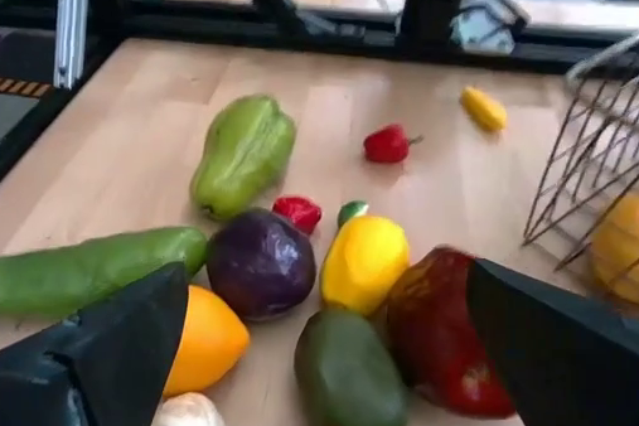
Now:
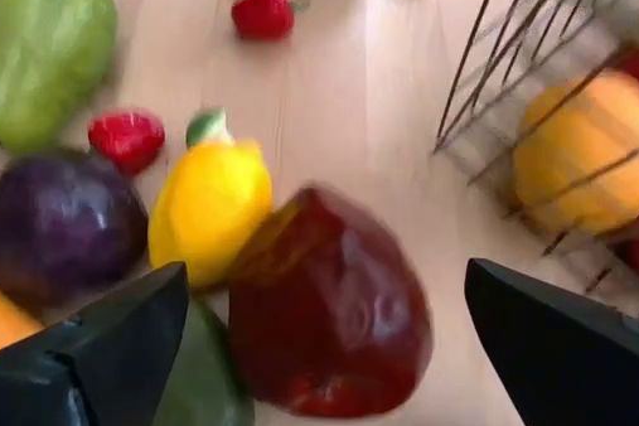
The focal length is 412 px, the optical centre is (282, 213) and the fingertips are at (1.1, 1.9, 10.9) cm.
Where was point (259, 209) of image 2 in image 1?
[400, 263]
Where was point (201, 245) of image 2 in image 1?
[366, 281]
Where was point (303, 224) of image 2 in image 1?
[438, 269]
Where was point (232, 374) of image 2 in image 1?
[399, 370]
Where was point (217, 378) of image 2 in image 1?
[387, 369]
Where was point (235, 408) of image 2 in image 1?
[400, 394]
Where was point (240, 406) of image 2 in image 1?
[406, 394]
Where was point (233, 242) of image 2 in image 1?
[385, 282]
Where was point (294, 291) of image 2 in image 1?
[438, 313]
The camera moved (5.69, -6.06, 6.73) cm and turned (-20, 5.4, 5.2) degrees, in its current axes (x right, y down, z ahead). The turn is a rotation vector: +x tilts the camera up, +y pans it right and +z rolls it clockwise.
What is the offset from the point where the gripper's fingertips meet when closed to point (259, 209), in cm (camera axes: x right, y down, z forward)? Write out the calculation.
Same point in image 1: (400, 263)
Lens distortion: small
With the camera's turn undone = (400, 263) rotated by (20, -5.4, -5.2) degrees = (358, 109)
Disparity in y = 109 − 209 = -100 px
Pixels from centre = 109 − 213 = -104 px
Depth = (focal length × move down − pixels from centre × move ahead) / disparity = (412 × (-6.06) − (-104) × 6.73) / (-100) = (-2496.72 − (-699.92)) / (-100) = -1796.8 / (-100) = 18.0 cm
Right of the camera = (x − centre x) × depth / focal length = (259 − 282) × 18.0 / 412 = -1.0 cm
Down from the camera = (y − centre y) × depth / focal length = (209 − 213) × 18.0 / 412 = -0.2 cm
From the fingertips = (right, down, depth) − fingertips = (-1.0, -0.2, 18.0) − (1.1, 1.9, 10.9) = (-2.1, -2.1, 7.1) cm
Is that point where the fingertips would close? no
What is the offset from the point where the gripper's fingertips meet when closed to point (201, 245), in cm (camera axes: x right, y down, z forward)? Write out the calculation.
Same point in image 1: (366, 281)
Lens distortion: small
With the camera's turn undone = (366, 281) rotated by (20, -5.4, -5.2) degrees = (325, 130)
Disparity in x = 325 − 201 = 124 px
Pixels from centre = 325 − 282 = 43 px
Depth = (focal length × move right − pixels from centre × move ahead) / disparity = (412 × 5.69 − 43 × 6.73) / 124 = (2344.28 − 289.39) / 124 = 2054.89 / 124 = 16.6 cm
Right of the camera = (x − centre x) × depth / focal length = (201 − 282) × 16.6 / 412 = -3.3 cm
Down from the camera = (y − centre y) × depth / focal length = (245 − 213) × 16.6 / 412 = 1.3 cm
From the fingertips = (right, down, depth) − fingertips = (-3.3, 1.3, 16.6) − (1.1, 1.9, 10.9) = (-4.4, -0.6, 5.7) cm
Is that point where the fingertips would close? no
